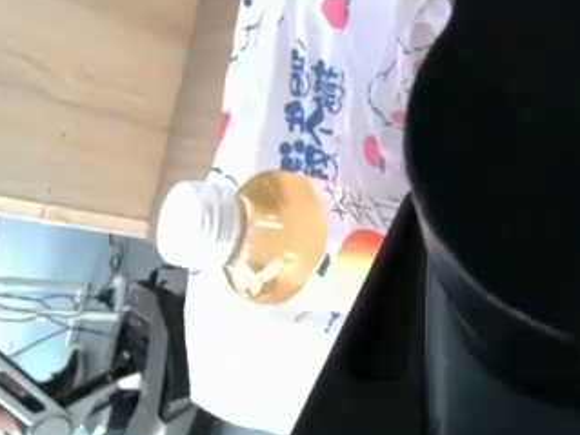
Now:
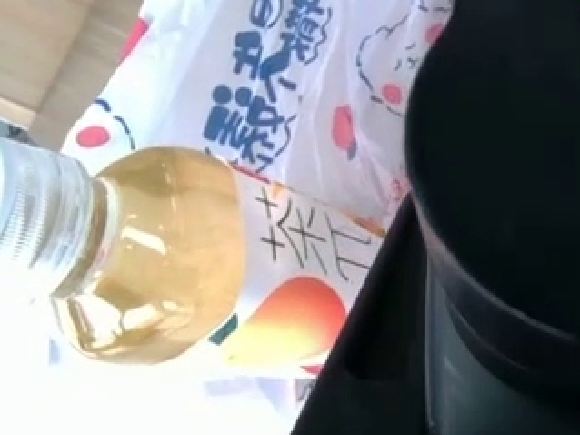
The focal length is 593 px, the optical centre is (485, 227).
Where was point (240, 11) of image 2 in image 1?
[283, 90]
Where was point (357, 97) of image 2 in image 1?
[375, 126]
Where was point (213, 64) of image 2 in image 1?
[275, 130]
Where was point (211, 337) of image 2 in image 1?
[317, 271]
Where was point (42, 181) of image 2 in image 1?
[214, 197]
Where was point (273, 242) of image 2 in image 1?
[339, 211]
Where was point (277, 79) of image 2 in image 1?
[318, 129]
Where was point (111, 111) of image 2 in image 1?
[223, 173]
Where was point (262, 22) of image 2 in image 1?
[299, 93]
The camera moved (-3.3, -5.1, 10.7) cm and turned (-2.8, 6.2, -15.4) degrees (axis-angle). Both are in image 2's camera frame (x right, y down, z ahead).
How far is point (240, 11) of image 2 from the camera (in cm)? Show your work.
In image 1: (283, 90)
Lens distortion: small
Without the rotation = (283, 90) rotated by (2.8, -6.2, 15.4) degrees = (257, -8)
Disparity in y = -8 - 11 = -19 px
Pixels from centre = -8 - 227 = -235 px
Depth = (focal length * move down - pixels from centre * move ahead) / disparity = (593 * (-5.1) - (-235) * 10.7) / (-19) = (-3024.3 - (-2514.5)) / (-19) = -509.8 / (-19) = 26.8 cm
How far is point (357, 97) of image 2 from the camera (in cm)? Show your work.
In image 1: (375, 126)
Lens distortion: small
Without the rotation = (375, 126) rotated by (2.8, -6.2, 15.4) degrees = (342, 58)
Disparity in y = 58 - 97 = -39 px
Pixels from centre = 58 - 227 = -169 px
Depth = (focal length * move down - pixels from centre * move ahead) / disparity = (593 * (-5.1) - (-169) * 10.7) / (-39) = (-3024.3 - (-1808.3)) / (-39) = -1216 / (-39) = 31.2 cm
